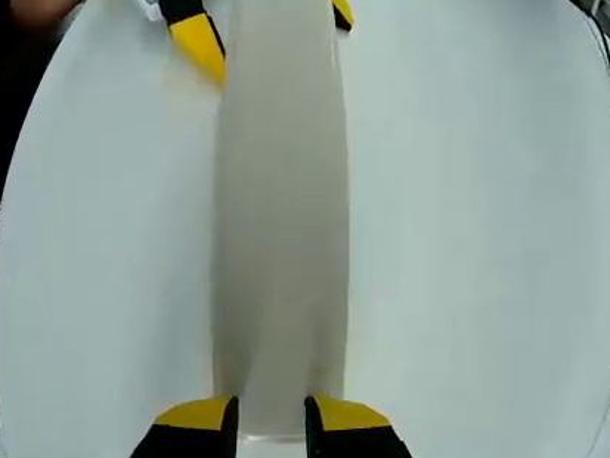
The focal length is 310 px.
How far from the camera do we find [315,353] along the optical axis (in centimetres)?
11.9

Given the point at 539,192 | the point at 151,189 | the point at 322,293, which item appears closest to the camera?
the point at 322,293

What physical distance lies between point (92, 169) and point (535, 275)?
27.8cm

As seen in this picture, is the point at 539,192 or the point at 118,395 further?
the point at 539,192

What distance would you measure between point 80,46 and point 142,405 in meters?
0.24

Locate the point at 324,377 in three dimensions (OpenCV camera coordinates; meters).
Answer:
(0.009, 0.061, 0.119)

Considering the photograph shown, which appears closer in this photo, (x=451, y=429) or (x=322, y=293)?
(x=322, y=293)

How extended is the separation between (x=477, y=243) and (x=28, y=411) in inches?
12.24

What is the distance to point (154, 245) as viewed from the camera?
0.14 meters

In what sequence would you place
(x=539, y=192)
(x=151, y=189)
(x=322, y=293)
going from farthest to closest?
(x=539, y=192) > (x=151, y=189) > (x=322, y=293)

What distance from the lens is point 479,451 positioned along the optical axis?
0.15 m

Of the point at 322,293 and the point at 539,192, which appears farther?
the point at 539,192

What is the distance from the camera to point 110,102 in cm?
14.9

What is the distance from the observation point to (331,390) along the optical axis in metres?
0.12

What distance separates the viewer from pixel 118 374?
5.22 inches

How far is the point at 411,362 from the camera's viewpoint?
0.15 m

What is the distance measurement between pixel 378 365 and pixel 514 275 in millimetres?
102

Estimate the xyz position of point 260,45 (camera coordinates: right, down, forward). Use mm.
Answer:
(-20, -94, 137)

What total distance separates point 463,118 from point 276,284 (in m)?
0.15

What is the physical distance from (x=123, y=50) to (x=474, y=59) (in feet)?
0.79

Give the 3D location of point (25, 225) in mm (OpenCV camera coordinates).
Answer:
(-171, -7, 135)

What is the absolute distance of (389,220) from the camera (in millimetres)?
155

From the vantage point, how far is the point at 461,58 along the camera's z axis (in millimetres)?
175
